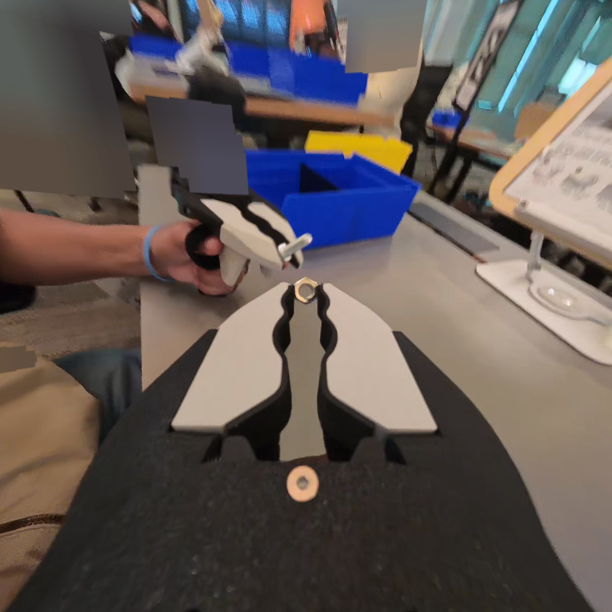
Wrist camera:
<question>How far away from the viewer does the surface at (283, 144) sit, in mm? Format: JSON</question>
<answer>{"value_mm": 823}</answer>
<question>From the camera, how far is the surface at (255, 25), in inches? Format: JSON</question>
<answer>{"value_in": 113}</answer>
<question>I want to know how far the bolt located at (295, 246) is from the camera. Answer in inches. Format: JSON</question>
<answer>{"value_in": 8}</answer>
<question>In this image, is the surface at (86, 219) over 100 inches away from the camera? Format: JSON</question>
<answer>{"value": false}</answer>
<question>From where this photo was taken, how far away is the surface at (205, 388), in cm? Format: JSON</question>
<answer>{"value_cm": 7}</answer>
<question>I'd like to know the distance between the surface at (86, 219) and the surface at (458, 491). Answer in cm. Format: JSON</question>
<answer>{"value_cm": 227}</answer>
